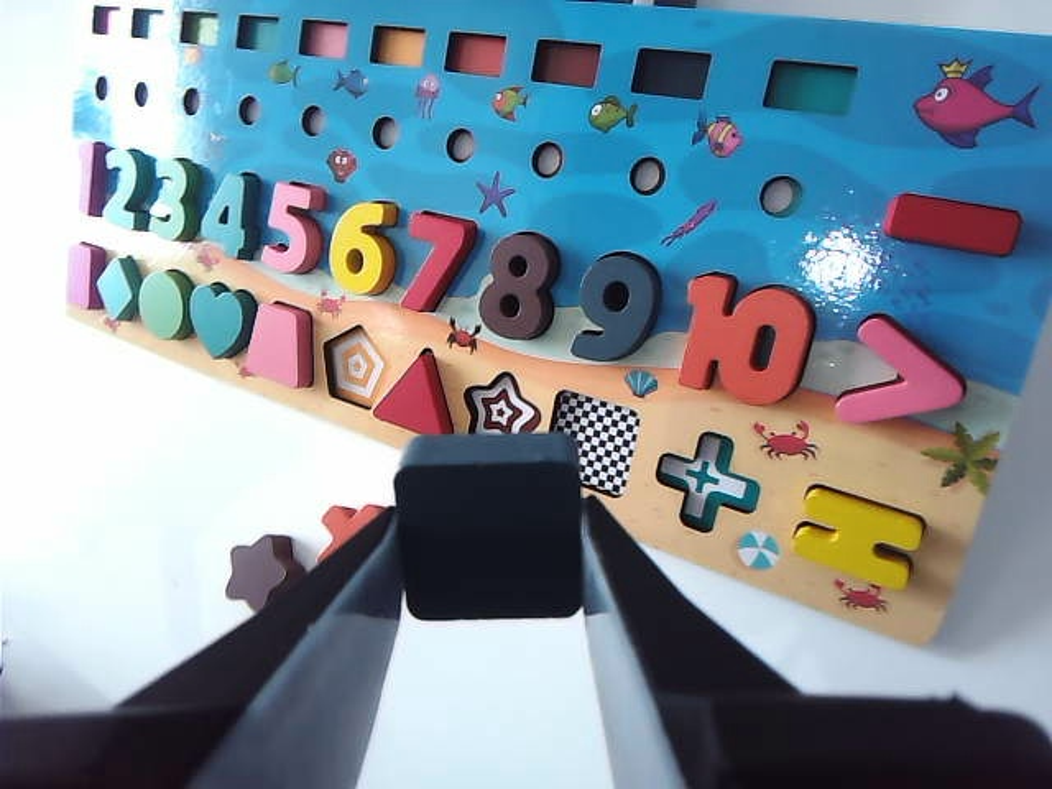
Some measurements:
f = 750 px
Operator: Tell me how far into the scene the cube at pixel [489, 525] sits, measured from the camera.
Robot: Roughly 11.3 centimetres from the viewpoint.
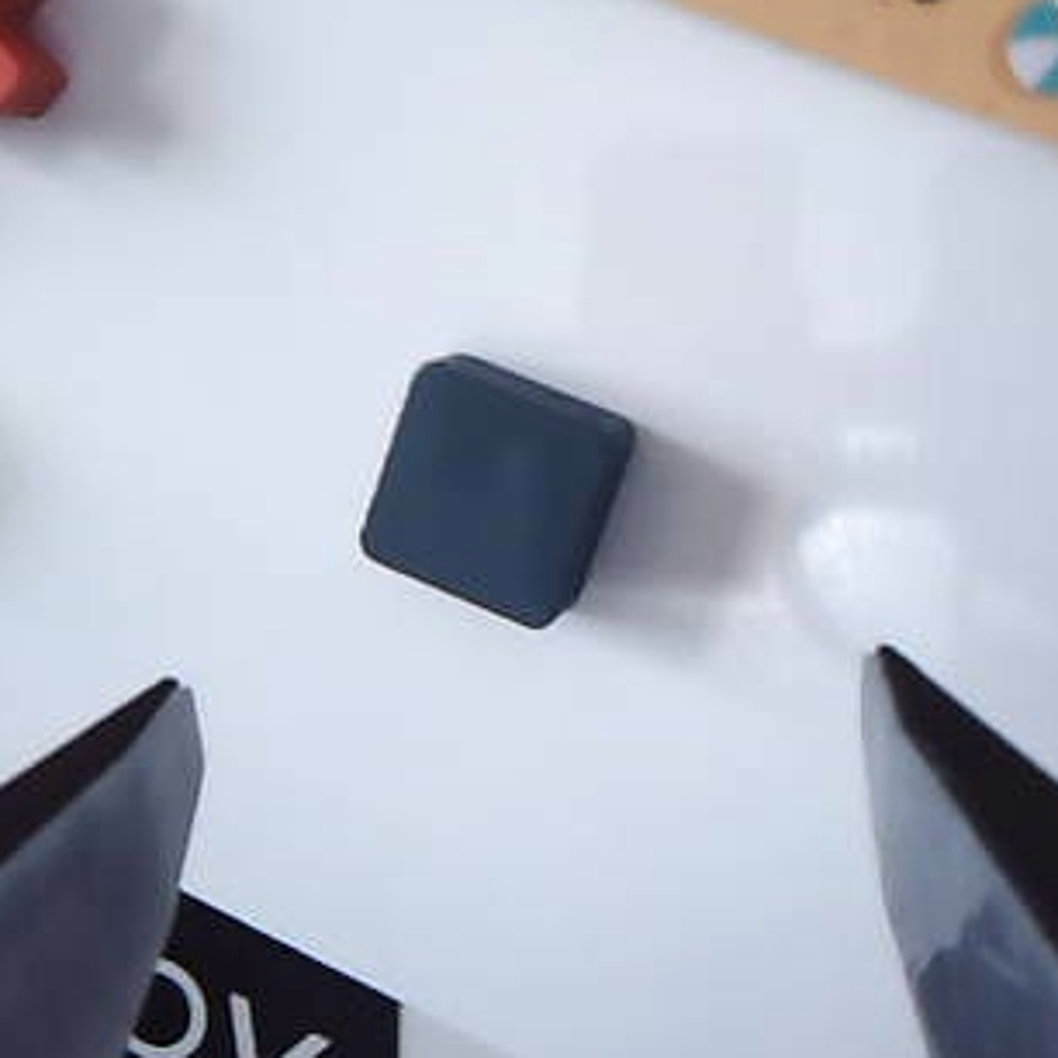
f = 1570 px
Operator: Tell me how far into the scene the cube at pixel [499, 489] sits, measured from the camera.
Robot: Roughly 22.4 centimetres from the viewpoint.
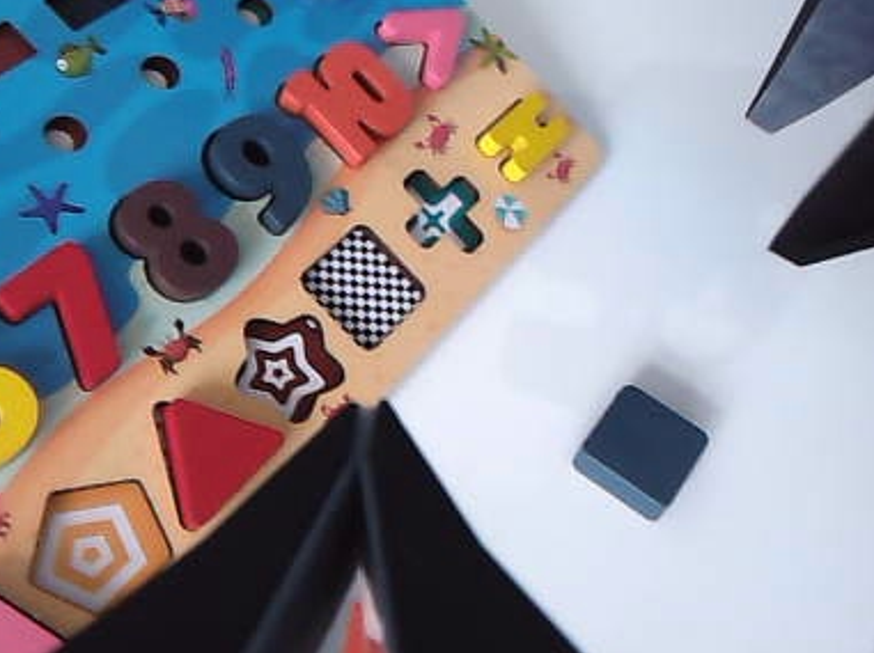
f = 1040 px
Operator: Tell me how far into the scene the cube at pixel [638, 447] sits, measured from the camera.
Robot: Roughly 33.9 centimetres from the viewpoint.
